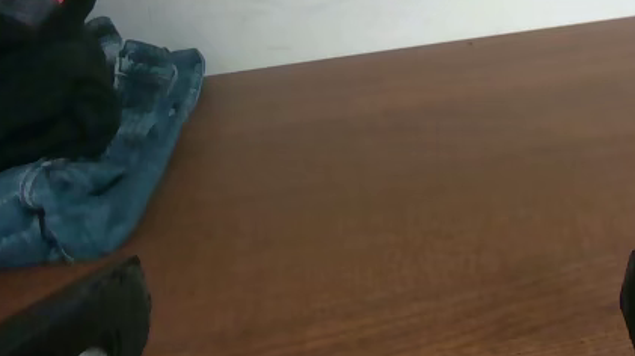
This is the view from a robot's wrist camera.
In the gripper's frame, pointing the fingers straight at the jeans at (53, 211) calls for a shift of 22.9 centimeters left and 13.7 centimeters down.
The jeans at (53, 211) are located 32.9 centimeters from the end effector's fingertips.
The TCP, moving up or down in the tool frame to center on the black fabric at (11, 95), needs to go 7.3 centimeters down.
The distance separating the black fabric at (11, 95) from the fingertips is 37.2 centimeters.
